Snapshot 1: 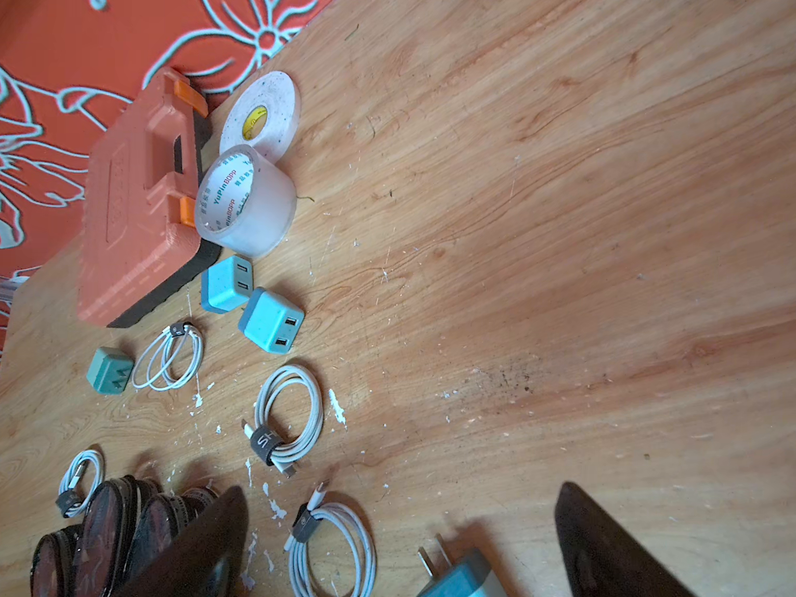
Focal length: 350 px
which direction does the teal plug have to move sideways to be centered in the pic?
Right
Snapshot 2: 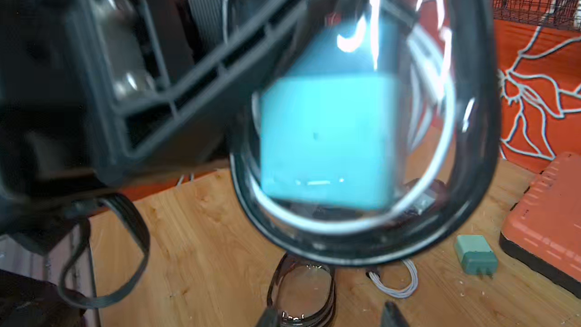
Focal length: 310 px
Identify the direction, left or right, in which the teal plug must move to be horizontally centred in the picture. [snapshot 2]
Left
